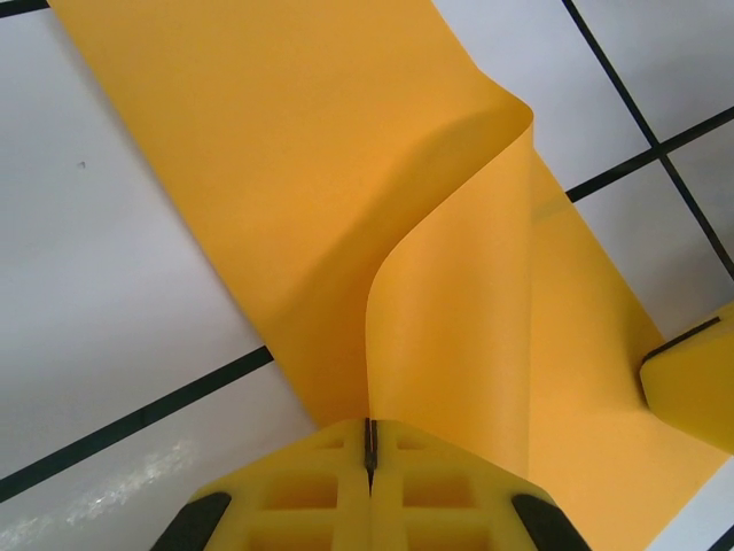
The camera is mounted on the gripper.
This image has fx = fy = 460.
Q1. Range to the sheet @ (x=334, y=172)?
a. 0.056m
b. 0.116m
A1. b.

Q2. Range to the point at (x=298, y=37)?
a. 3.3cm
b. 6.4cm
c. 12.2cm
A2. c.

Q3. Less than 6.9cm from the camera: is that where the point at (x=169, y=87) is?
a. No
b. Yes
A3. a.

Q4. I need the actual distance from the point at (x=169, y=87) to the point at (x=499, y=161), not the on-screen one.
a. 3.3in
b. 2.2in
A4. a.

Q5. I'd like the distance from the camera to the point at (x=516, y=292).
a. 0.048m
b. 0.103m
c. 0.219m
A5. b.

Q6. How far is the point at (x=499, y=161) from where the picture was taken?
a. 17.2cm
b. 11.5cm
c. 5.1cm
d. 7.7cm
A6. b.

